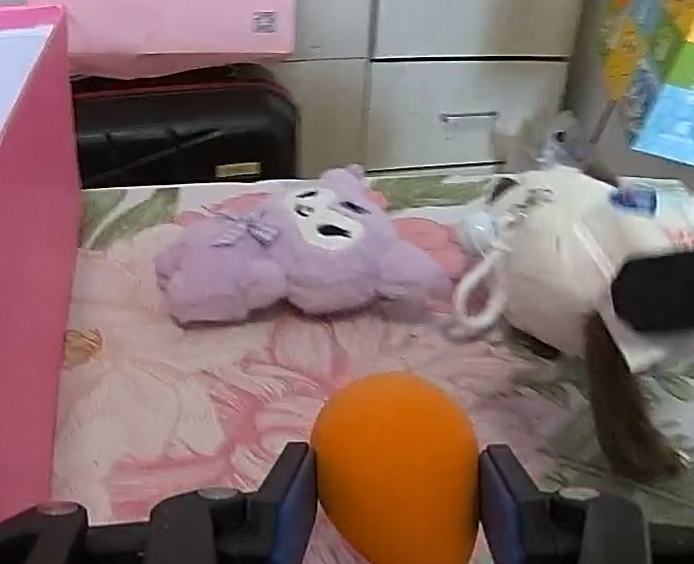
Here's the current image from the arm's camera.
- Relative to the spot at (481, 301), how far back does the spot at (437, 155) sit, in centimeters? Reply in plain English.
- The spot at (437, 155) sits 88.8cm further back.
- If I'm looking through this camera, how far away is the spot at (445, 226), in centimeters? Reply in plain English.
- Estimated at 37.8cm.
- In three-dimensional space, how far apart are the spot at (445, 226) and the spot at (437, 155), in centimeters? Reply in plain English.
- It's about 83.0cm.
- I'd like the distance from the camera to the spot at (315, 340). I need it in centimeters. Reply in plain English.
- It's 29.8cm away.
- Who's farther from the camera here, the spot at (191, 282) or the spot at (194, 470)? Reply in plain English.
- The spot at (191, 282) is the more distant one.
- Tell me how far into the scene the spot at (559, 81) sits, measured from the camera. I need it in centimeters. Reply in plain English.
- 116.1cm from the camera.
